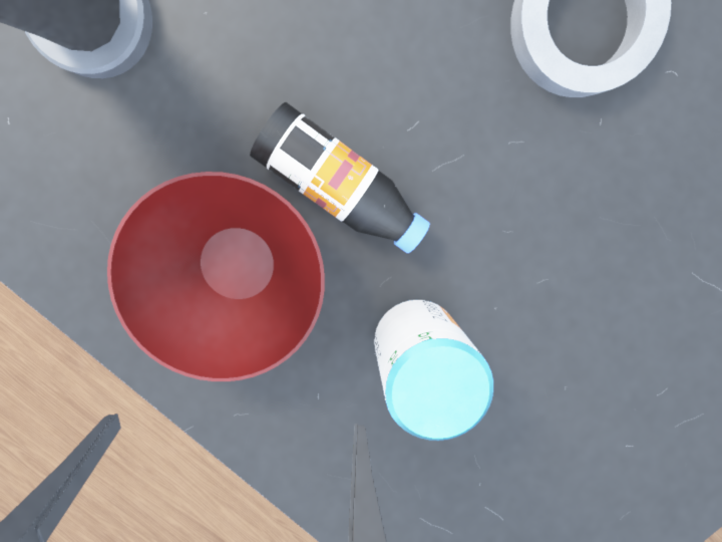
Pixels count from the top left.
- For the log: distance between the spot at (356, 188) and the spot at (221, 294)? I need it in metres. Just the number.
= 0.152
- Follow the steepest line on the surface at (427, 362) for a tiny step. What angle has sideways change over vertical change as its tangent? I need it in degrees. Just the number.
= 90
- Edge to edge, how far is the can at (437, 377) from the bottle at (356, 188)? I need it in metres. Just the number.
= 0.046
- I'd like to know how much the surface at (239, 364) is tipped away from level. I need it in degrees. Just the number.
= 66
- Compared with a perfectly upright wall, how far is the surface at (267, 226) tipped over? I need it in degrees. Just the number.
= 38
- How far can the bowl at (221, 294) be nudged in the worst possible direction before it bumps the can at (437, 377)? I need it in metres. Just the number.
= 0.056
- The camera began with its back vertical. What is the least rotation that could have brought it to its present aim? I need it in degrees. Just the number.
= 79
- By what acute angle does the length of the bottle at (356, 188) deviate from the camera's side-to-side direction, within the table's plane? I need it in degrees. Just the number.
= 36
